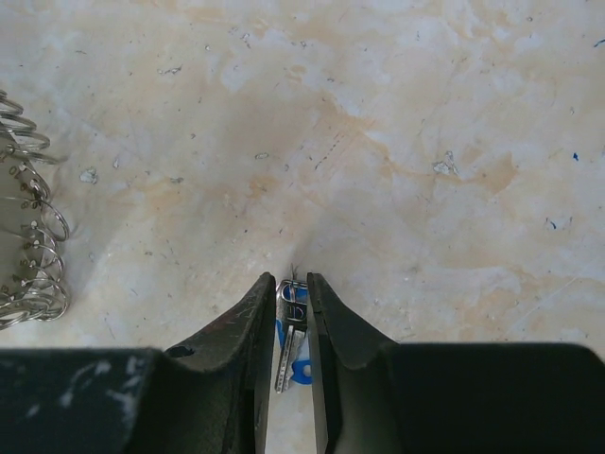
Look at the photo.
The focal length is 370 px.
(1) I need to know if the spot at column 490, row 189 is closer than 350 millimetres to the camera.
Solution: yes
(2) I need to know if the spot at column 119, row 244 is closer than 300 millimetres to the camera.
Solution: yes
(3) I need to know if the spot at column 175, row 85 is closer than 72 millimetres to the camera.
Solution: no
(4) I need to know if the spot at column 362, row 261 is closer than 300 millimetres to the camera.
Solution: yes
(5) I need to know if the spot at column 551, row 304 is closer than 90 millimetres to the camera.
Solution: no
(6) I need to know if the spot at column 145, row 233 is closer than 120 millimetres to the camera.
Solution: no
